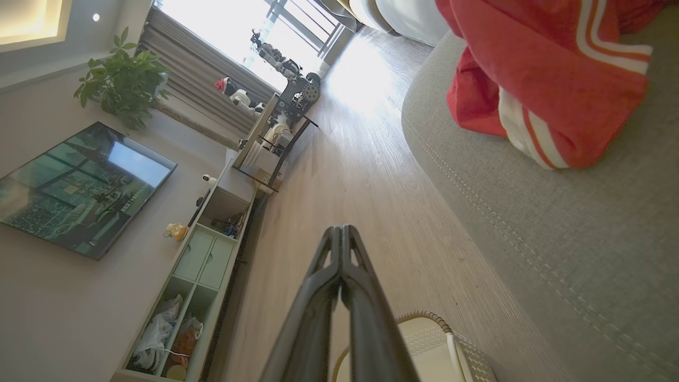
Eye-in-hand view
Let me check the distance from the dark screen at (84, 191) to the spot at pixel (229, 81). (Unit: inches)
Best guess: 82 in.

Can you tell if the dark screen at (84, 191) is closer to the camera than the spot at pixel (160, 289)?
No.

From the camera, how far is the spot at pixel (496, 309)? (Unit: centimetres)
48 cm from the camera.

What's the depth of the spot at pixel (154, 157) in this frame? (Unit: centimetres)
Somewhere near 242 cm.

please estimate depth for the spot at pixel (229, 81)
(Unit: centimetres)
Roughly 331 cm from the viewpoint.

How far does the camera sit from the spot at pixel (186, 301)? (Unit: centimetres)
156 cm or so.

